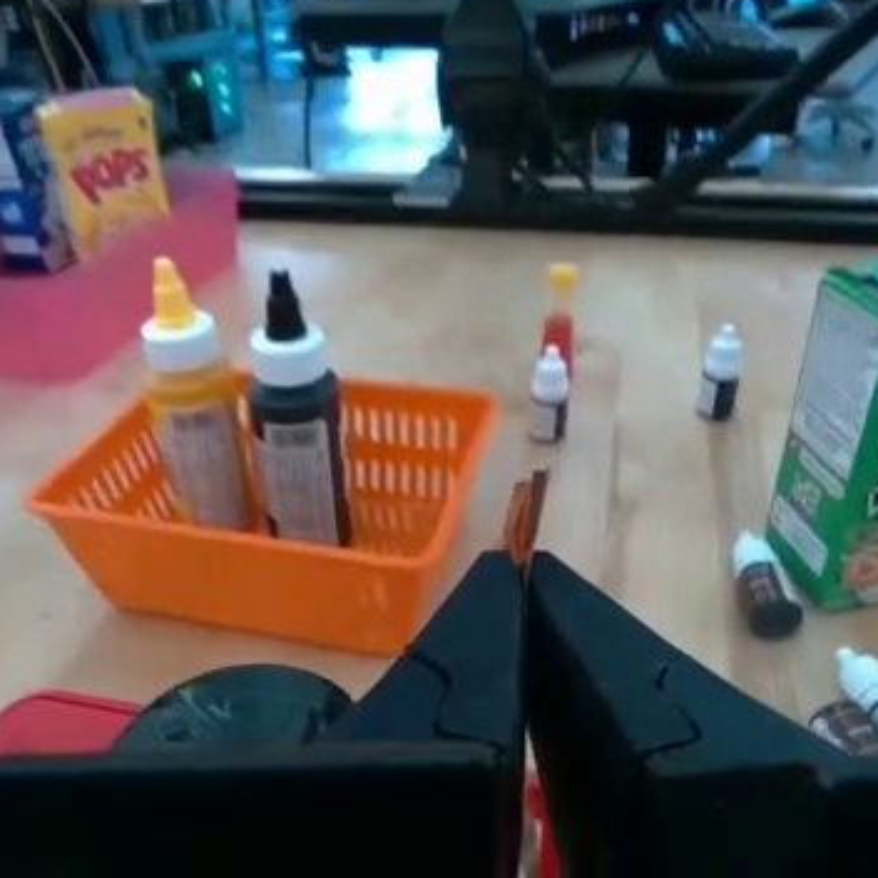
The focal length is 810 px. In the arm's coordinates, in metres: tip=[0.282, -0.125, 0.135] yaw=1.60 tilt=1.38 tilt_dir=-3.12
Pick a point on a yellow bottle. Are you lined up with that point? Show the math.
Yellow bottle: pixel (190, 391)
Spot straight below the gripper: below the image
Error right in the image: about -0.103 m
Error up in the image: about 0.189 m
Image right, in the arm's axes = (cos(yaw), sin(yaw)) = (cos(1.60), sin(1.60)) = (-0.029, 1.000)
Image up, in the arm's axes = (-sin(yaw), cos(yaw)) = (-1.000, -0.029)
Move = error right * image right + error up * image up = -0.103 * (-0.029, 1.000) + 0.189 * (-1.000, -0.029) = (-0.186, -0.108) m
New position = tip + move = (0.282, -0.125) + (-0.186, -0.108) = (0.096, -0.233) m
Distance to move = sqrt((-0.186)^2 + (-0.108)^2) = 0.215 m
Lined up (within 0.02 m)? 0.215 >= 0.02, so no
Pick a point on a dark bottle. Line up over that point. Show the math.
Dark bottle: pixel (294, 401)
Spot straight below the gripper: below the image
Error right in the image: about -0.060 m
Error up in the image: about 0.175 m
Image right, in the arm's axes = (cos(yaw), sin(yaw)) = (cos(1.60), sin(1.60)) = (-0.029, 1.000)
Image up, in the arm's axes = (-sin(yaw), cos(yaw)) = (-1.000, -0.029)
Move = error right * image right + error up * image up = -0.060 * (-0.029, 1.000) + 0.175 * (-1.000, -0.029) = (-0.173, -0.065) m
New position = tip + move = (0.282, -0.125) + (-0.173, -0.065) = (0.109, -0.190) m
Distance to move = sqrt((-0.173)^2 + (-0.065)^2) = 0.185 m
Lined up to begin with (within 0.02 m)? 0.185 >= 0.02, so no
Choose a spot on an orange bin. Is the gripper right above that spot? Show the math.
Orange bin: pixel (244, 580)
Spot straight below the gripper: below the image
Error right in the image: about -0.073 m
Error up in the image: about 0.129 m
Image right, in the arm's axes = (cos(yaw), sin(yaw)) = (cos(1.60), sin(1.60)) = (-0.029, 1.000)
Image up, in the arm's axes = (-sin(yaw), cos(yaw)) = (-1.000, -0.029)
Move = error right * image right + error up * image up = -0.073 * (-0.029, 1.000) + 0.129 * (-1.000, -0.029) = (-0.127, -0.077) m
New position = tip + move = (0.282, -0.125) + (-0.127, -0.077) = (0.155, -0.202) m
Distance to move = sqrt((-0.127)^2 + (-0.077)^2) = 0.149 m
Lined up (within 0.02 m)? 0.149 >= 0.02, so no
